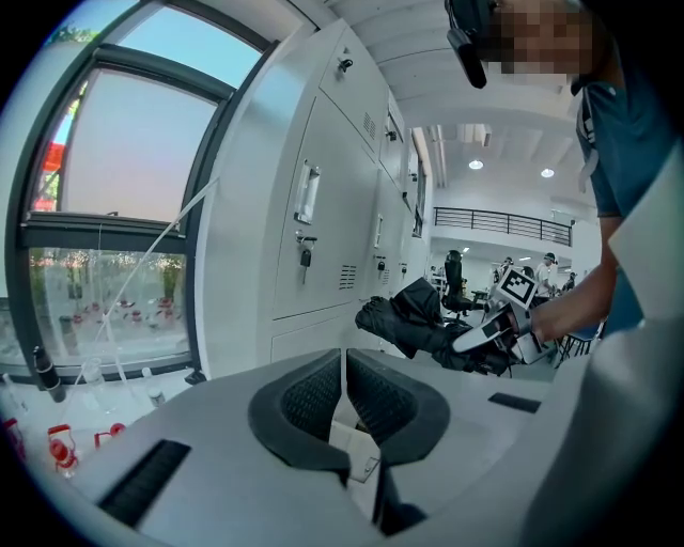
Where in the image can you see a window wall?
[107, 235]

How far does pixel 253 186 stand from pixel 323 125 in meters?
0.199

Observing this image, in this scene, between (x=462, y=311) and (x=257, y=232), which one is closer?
(x=257, y=232)

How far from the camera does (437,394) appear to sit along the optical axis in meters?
0.054

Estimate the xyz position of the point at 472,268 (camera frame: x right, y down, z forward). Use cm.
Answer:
(526.4, -10.7, 546.1)

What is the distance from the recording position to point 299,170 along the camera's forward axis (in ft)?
0.860

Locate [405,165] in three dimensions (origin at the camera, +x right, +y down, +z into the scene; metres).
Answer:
(0.337, -0.567, 0.735)

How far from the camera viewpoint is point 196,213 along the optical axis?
24.09 inches

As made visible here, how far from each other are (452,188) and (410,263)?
6897 millimetres

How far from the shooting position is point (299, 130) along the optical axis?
23.9cm

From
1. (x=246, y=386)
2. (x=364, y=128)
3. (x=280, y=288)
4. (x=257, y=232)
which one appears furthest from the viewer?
(x=364, y=128)

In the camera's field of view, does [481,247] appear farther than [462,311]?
Yes

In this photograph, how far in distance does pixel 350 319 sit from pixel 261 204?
418 millimetres

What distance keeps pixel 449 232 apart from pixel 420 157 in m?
3.239

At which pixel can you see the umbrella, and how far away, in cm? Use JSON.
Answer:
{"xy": [412, 316], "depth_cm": 29.0}

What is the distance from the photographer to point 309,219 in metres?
0.305

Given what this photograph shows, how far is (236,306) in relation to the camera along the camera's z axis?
28.6 centimetres

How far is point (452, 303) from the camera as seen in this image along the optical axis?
231.1 centimetres

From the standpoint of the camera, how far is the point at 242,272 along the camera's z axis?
10.65 inches
